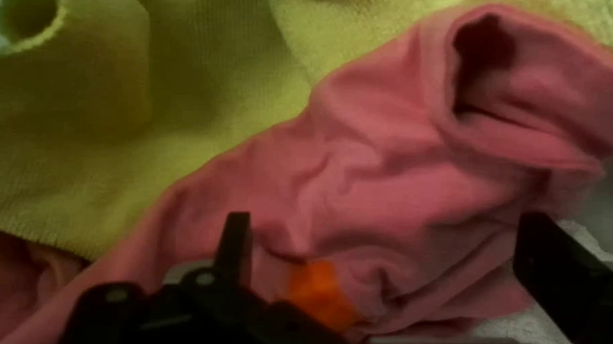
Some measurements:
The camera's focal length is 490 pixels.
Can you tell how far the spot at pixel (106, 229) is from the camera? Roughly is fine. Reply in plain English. Looks like 17 cm.
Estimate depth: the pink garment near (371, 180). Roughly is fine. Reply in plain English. I'd say 16 cm.
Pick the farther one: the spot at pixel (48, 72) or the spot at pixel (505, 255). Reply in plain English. Looks like the spot at pixel (505, 255).
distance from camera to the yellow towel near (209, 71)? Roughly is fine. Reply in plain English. Depth: 18 cm.
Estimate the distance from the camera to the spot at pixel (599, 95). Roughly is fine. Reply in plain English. 10 cm.
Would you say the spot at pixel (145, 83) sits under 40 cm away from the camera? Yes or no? Yes
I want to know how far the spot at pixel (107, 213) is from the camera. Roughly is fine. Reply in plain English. The spot at pixel (107, 213) sits about 17 cm away.
